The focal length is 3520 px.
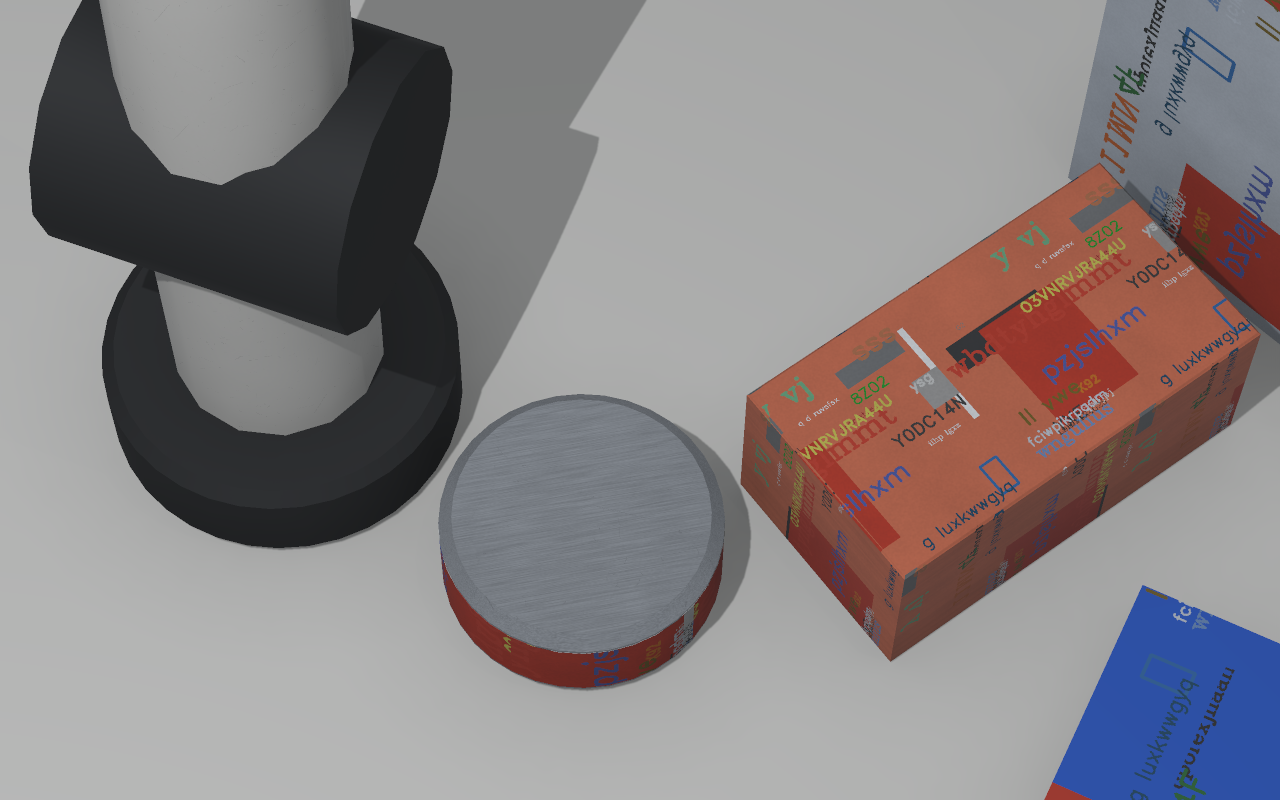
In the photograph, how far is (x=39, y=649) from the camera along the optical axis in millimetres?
1057

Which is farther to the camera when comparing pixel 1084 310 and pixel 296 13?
pixel 1084 310

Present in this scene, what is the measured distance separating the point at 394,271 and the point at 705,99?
0.197 metres

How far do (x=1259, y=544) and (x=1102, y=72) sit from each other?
5.98 inches

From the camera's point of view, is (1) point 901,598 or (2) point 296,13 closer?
(2) point 296,13

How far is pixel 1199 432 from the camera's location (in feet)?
3.541

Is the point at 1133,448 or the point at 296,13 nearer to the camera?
the point at 296,13

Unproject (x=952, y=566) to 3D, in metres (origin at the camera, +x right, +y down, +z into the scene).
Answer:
(0.091, 0.048, 1.024)

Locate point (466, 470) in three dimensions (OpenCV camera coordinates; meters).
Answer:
(-0.052, 0.021, 1.047)

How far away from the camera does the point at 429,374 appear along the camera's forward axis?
41.81 inches

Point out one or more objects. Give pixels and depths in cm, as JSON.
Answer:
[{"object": "can", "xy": [581, 540], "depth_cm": 103.6}]

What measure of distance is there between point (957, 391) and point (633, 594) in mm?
112

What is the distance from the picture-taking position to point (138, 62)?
89.3cm

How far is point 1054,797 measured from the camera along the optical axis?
3.342 ft

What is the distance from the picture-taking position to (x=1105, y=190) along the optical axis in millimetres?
1065

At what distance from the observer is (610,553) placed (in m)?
1.034

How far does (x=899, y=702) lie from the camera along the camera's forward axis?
1051mm

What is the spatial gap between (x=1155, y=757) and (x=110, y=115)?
1.160ft
